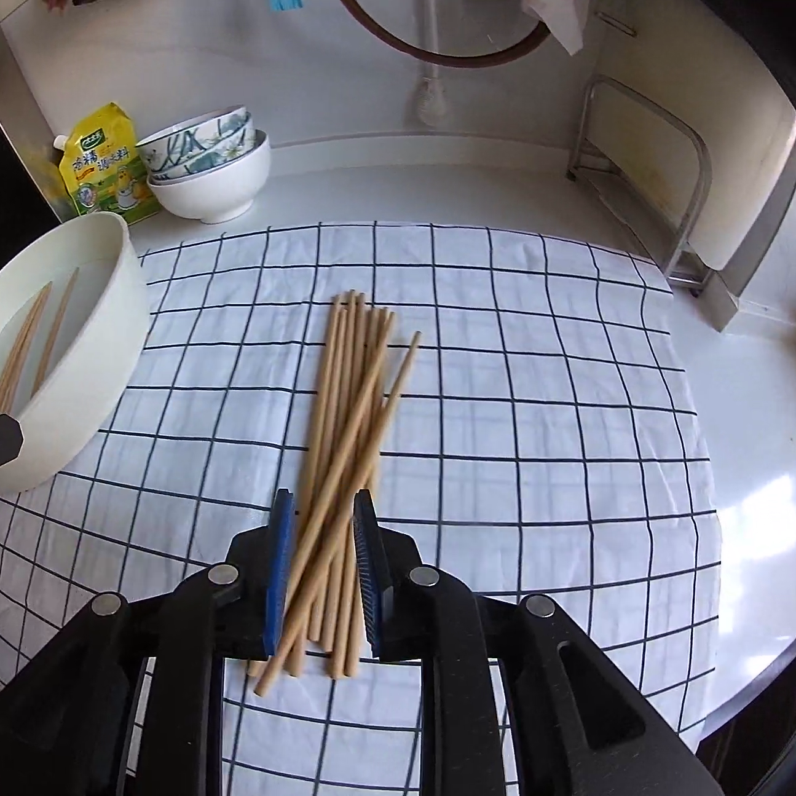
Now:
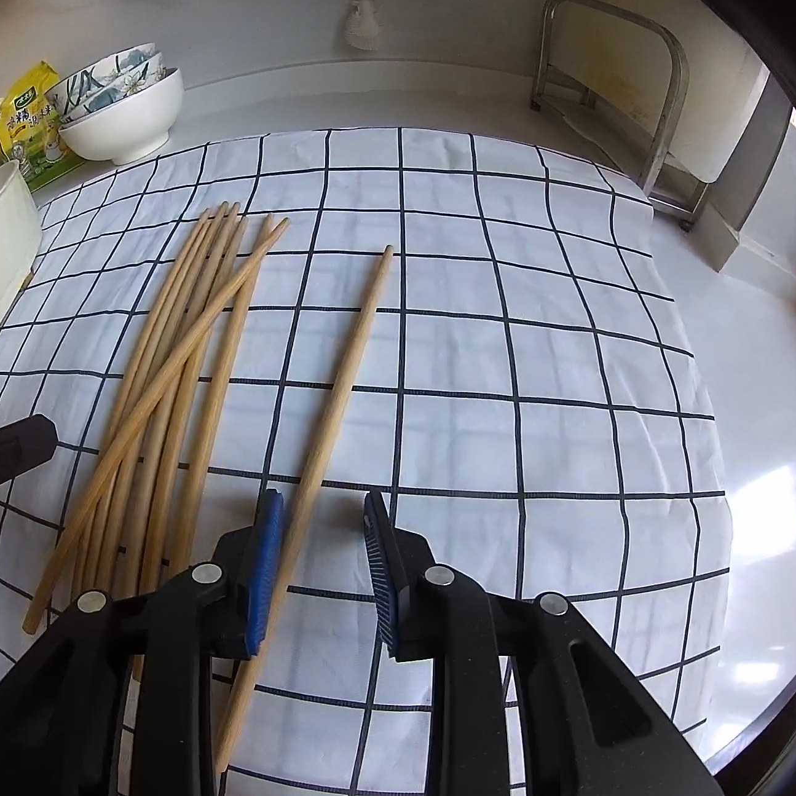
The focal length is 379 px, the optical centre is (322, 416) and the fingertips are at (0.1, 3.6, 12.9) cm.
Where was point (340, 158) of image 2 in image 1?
[442, 256]
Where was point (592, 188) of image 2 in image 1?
[628, 283]
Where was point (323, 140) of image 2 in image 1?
[428, 237]
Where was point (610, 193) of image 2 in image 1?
[642, 287]
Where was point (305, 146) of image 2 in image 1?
[414, 241]
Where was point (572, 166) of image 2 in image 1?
[613, 263]
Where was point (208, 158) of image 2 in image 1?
[323, 241]
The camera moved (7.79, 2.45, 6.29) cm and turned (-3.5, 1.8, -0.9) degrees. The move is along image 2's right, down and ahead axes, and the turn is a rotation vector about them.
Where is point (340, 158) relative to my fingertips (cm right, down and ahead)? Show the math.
Same point in image 1: (442, 256)
Lens distortion: too large to triangulate
Depth by eye ≈ 20.3 cm
Right of the camera ≈ 1.2 cm
Down from the camera ≈ -16.6 cm
From the fingertips = (right, down, depth) - fingertips = (1.2, -16.6, 20.3) - (0.1, 3.6, 12.9) = (1.1, -20.2, 7.4) cm
Between the fingers? no
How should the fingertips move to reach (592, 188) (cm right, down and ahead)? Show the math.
Same point in image 1: (628, 283)
Lens distortion: too large to triangulate
Depth by eye ≈ 15.9 cm
Right of the camera ≈ 16.9 cm
Down from the camera ≈ -14.3 cm
From the fingertips = (right, down, depth) - fingertips = (16.9, -14.3, 15.9) - (0.1, 3.6, 12.9) = (16.8, -17.9, 3.0) cm
Between the fingers? no
